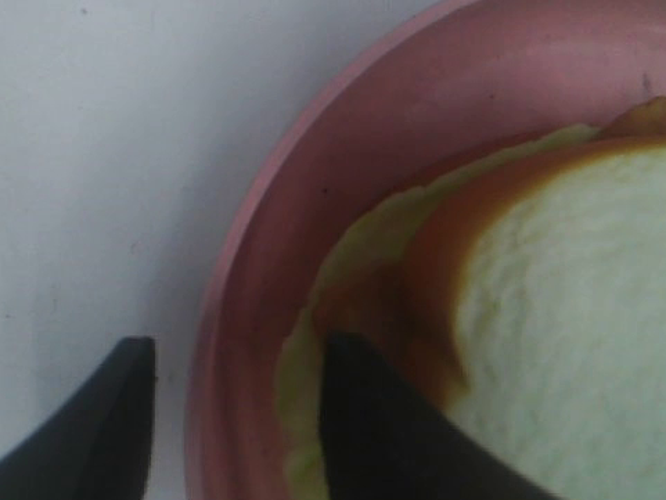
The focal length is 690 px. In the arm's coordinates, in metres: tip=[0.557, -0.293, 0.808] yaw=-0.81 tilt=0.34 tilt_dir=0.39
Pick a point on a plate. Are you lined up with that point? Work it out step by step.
Plate: pixel (251, 247)
Spot straight below the gripper: (218, 344)
Offset right in the picture ≈ 0.008 m
Offset up in the picture ≈ 0.021 m
Picture right, in the arm's axes = (cos(yaw), sin(yaw)) = (cos(-0.81), sin(-0.81)) = (0.689, -0.724)
Picture up, in the arm's axes = (-sin(yaw), cos(yaw)) = (0.724, 0.689)
Move = offset right * picture right + offset up * picture up = 0.008 * (0.689, -0.724) + 0.021 * (0.724, 0.689) = (0.021, 0.009) m
Goal = tip + move = (0.557, -0.293) + (0.021, 0.009) = (0.578, -0.284) m
Length of the move = sqrt(0.021^2 + 0.009^2) = 0.023 m
Lined up (within 0.02 m)? 0.023 >= 0.02, so no
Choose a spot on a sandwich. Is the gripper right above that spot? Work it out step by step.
Sandwich: pixel (571, 315)
Spot straight below the gripper: (218, 344)
Offset right in the picture ≈ 0.066 m
Offset up in the picture ≈ 0.010 m
Picture right, in the arm's axes = (cos(yaw), sin(yaw)) = (cos(-0.81), sin(-0.81)) = (0.689, -0.724)
Picture up, in the arm's axes = (-sin(yaw), cos(yaw)) = (0.724, 0.689)
Move = offset right * picture right + offset up * picture up = 0.066 * (0.689, -0.724) + 0.010 * (0.724, 0.689) = (0.053, -0.041) m
Goal = tip + move = (0.557, -0.293) + (0.053, -0.041) = (0.610, -0.334) m
Length of the move = sqrt(0.053^2 + (-0.041)^2) = 0.067 m
Lined up (within 0.02 m)? 0.067 >= 0.02, so no
